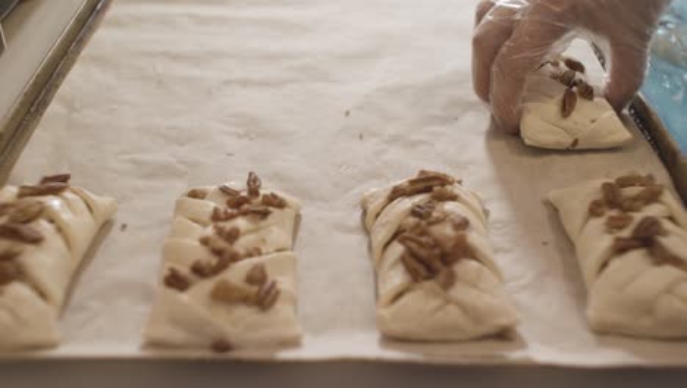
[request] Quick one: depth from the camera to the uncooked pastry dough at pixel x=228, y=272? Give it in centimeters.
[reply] The uncooked pastry dough at pixel x=228, y=272 sits about 50.7 centimeters away.
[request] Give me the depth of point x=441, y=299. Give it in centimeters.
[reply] Estimated at 49.5 centimeters.
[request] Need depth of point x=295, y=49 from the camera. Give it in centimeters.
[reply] 71.9 centimeters.
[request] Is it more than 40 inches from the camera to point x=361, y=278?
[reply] Nope.
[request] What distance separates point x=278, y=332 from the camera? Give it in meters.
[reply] Estimated at 0.489 meters.
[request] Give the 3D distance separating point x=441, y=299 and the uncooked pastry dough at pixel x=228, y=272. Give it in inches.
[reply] approx 4.1 inches
